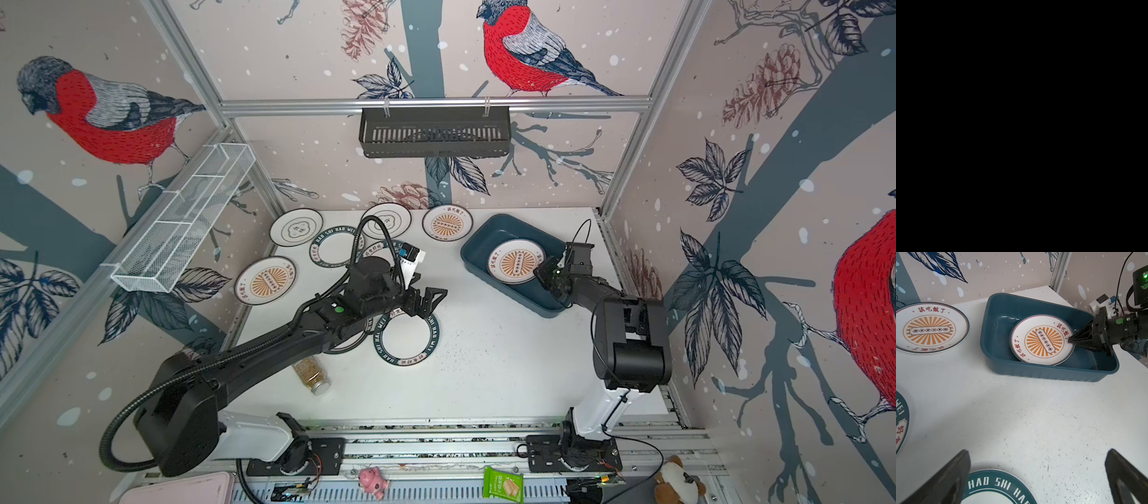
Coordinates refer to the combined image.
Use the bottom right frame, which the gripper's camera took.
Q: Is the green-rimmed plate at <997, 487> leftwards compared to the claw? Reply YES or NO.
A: YES
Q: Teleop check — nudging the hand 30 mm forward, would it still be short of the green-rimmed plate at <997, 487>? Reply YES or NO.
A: YES
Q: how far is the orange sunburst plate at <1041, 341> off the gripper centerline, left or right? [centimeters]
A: My estimate is 1.8 cm right.
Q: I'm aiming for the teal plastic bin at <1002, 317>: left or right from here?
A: Left, I think.
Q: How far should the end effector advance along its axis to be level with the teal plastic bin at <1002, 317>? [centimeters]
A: 41.6 cm more.
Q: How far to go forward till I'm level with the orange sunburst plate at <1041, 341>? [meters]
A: Around 0.341 m to go.
